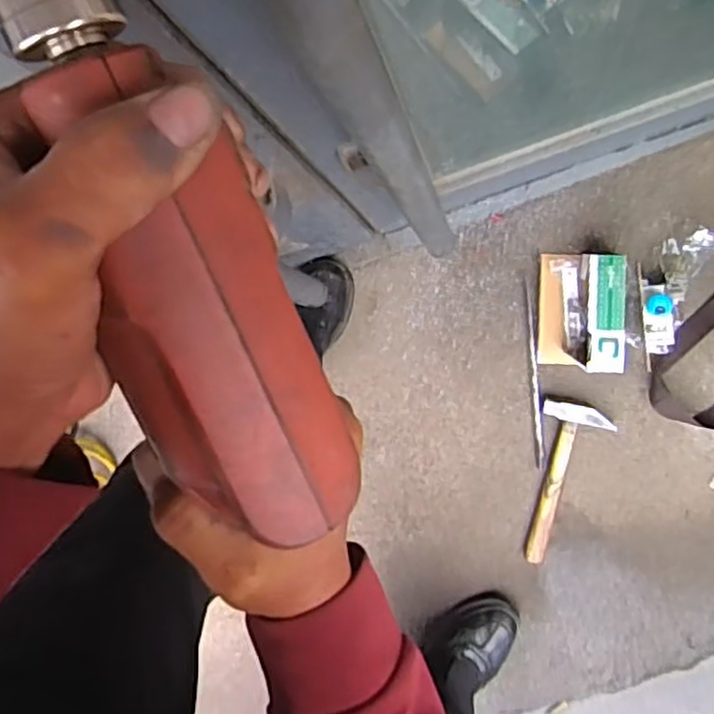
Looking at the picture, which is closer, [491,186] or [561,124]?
[561,124]

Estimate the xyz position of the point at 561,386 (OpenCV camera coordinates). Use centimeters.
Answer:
(30.4, 3.9, 100.8)

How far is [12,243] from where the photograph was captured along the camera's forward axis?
0.17 metres

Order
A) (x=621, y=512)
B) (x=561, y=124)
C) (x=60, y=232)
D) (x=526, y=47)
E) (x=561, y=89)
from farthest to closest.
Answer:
(x=621, y=512) → (x=526, y=47) → (x=561, y=124) → (x=561, y=89) → (x=60, y=232)

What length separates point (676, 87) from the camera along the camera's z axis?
753mm

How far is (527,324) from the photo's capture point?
98.7 centimetres

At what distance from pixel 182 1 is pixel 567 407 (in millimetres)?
768

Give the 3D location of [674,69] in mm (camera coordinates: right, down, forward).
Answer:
(339, -307, 692)

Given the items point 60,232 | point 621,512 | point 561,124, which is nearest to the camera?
point 60,232

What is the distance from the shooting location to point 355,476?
0.774 feet

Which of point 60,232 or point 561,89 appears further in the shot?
point 561,89

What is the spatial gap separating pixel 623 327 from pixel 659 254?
0.385 feet

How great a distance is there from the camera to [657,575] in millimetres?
995

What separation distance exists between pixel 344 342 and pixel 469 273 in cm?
21.1

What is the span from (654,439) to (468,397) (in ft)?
0.88

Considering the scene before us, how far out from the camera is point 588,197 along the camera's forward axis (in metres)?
0.93

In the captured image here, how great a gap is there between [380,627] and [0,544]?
17.1 cm

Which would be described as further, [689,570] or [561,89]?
[689,570]

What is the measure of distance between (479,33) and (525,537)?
73.4 centimetres

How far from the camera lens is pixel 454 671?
1.02 metres

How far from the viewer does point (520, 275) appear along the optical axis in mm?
980

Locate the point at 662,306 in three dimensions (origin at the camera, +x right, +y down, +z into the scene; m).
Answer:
(0.405, -0.069, 0.884)

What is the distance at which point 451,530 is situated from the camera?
105.6 centimetres
